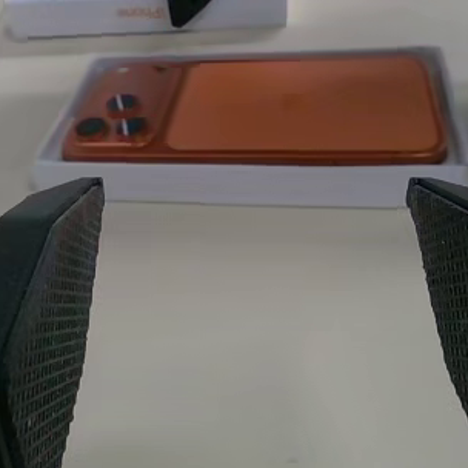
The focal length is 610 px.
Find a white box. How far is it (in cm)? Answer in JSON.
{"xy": [247, 182], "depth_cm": 24.4}
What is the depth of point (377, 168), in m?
0.229
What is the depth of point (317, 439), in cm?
16.7
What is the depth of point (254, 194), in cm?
24.7
